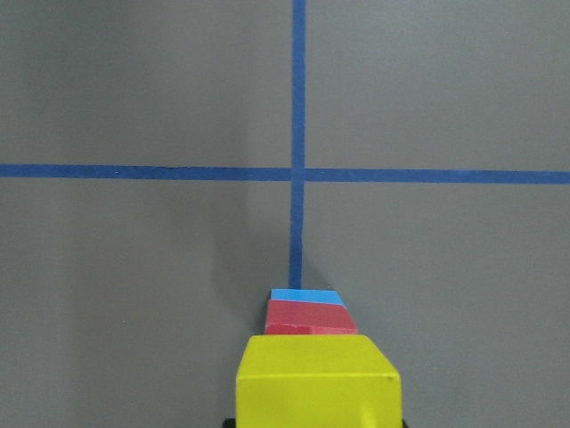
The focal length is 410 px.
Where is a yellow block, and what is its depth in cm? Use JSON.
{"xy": [315, 381], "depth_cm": 15.4}
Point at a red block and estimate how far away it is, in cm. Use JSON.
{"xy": [288, 316], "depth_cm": 25.3}
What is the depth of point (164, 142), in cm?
30.7
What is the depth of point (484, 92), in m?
0.31
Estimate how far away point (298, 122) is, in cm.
30.8
